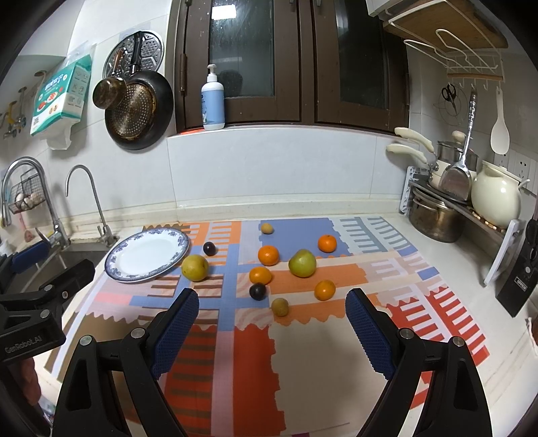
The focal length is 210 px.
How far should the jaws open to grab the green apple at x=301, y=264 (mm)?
47 mm

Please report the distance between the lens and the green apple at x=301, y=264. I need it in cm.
Estimated at 34.5 cm.

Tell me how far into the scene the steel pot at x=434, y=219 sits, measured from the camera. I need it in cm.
I'd say 45.1 cm.

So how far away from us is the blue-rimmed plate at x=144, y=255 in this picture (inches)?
About 16.4 in from the camera.

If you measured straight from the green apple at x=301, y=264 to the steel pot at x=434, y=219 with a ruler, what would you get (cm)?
My estimate is 42.7 cm.

